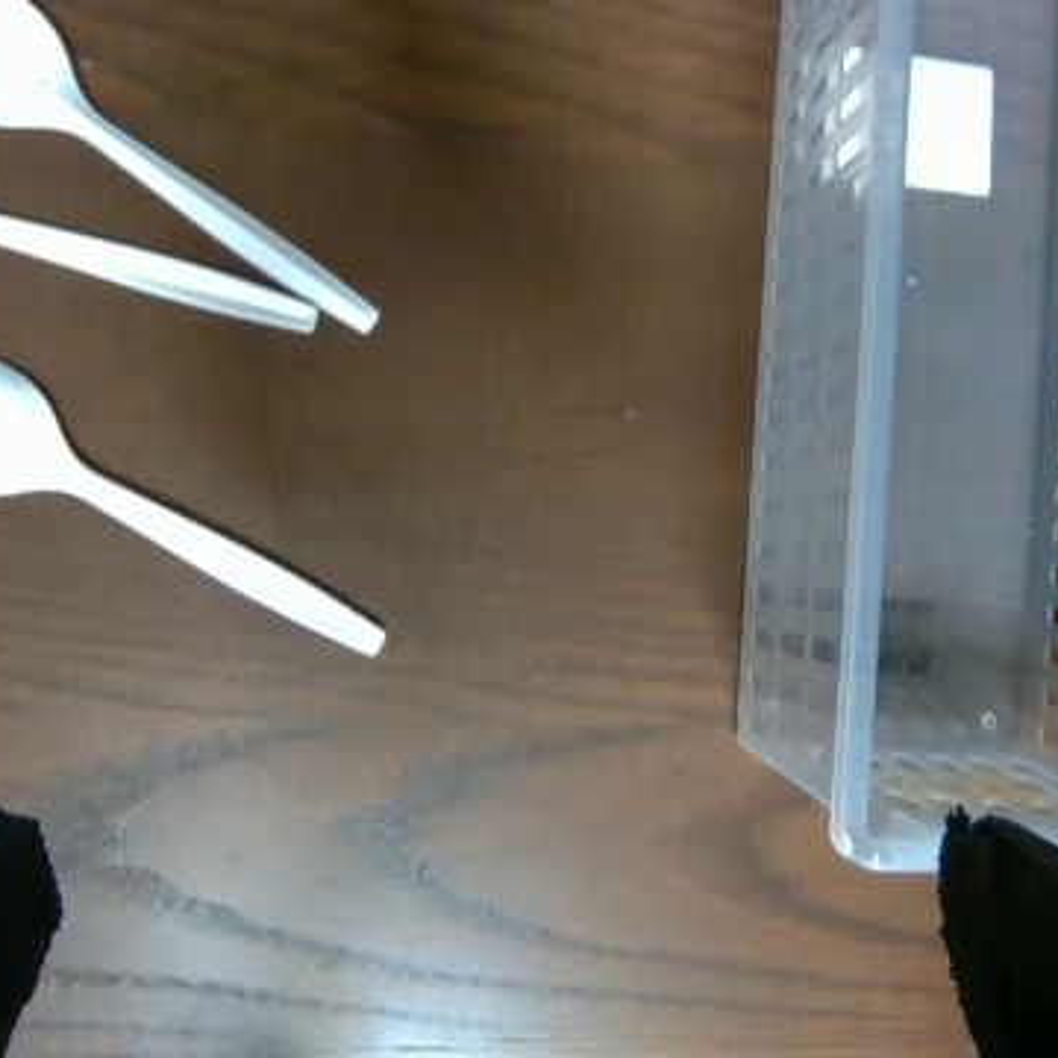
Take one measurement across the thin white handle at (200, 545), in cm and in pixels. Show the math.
True size: about 9.9 cm
Endpoints: (83, 480), (381, 646)
Size in the image = sqrt((381 - 83)^2 + (646 - 480)^2) = 341 px
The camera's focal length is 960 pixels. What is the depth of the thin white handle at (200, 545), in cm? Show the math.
Depth = focal length * true size / size in the image = 960 * 9.9 / 341 = 27.9 cm
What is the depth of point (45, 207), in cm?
27.5
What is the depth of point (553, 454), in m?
0.299
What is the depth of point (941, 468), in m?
0.319
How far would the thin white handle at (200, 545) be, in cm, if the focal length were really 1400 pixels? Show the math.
Depth = focal length * true size / size in the image = 1400 * 9.9 / 341 = 40.6 cm
